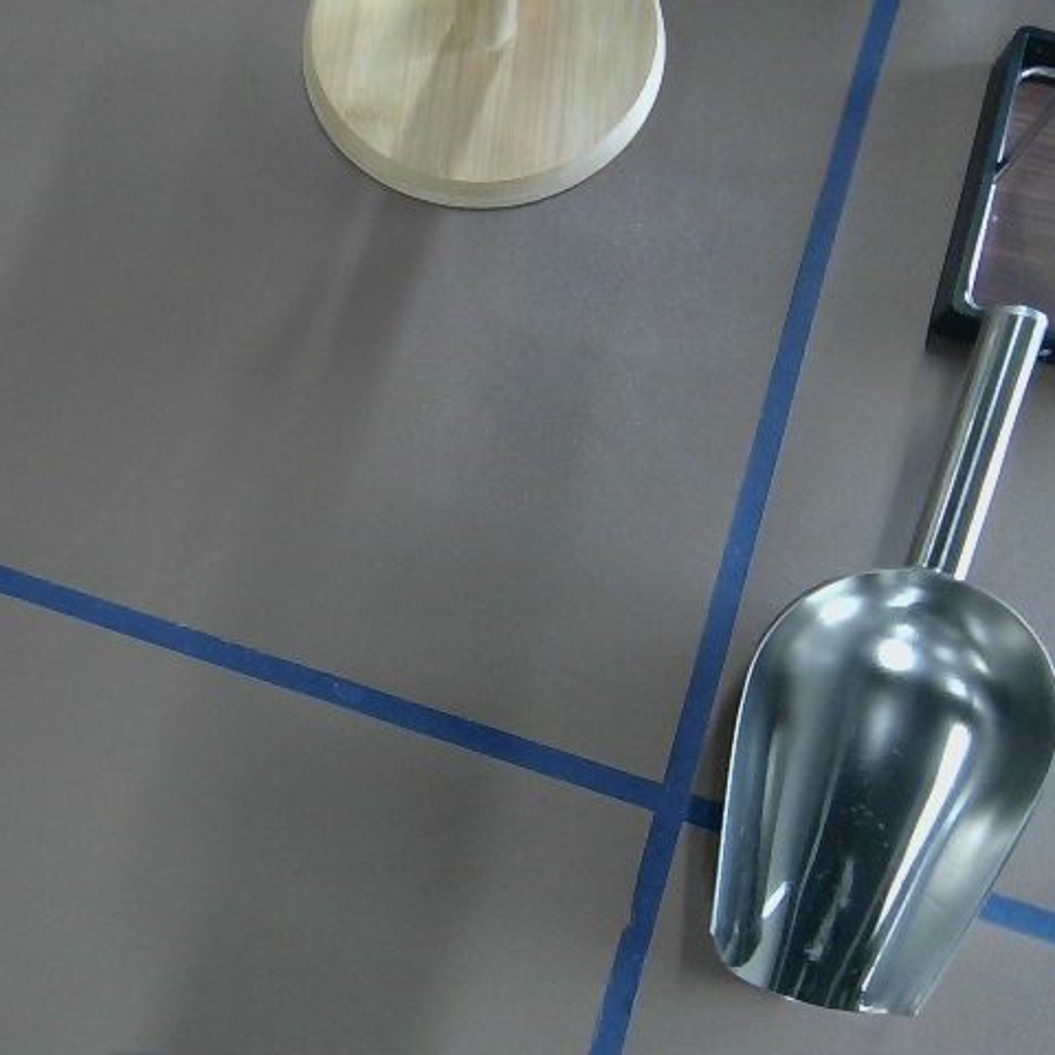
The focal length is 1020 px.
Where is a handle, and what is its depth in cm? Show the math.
Location: (1012, 330)
Edges: (936, 567), (1020, 305)
Span in the image = √((1020 - 936)² + (567 - 305)²) = 275 px
Actual span ≈ 8.9 cm
Depth = focal length · actual span / span in the image = 1020 · 8.9 / 275 = 33.0 cm
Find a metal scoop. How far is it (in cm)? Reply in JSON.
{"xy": [895, 741], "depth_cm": 32.9}
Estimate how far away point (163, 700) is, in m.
0.374
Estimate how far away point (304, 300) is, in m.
0.409
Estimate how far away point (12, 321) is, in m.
0.412
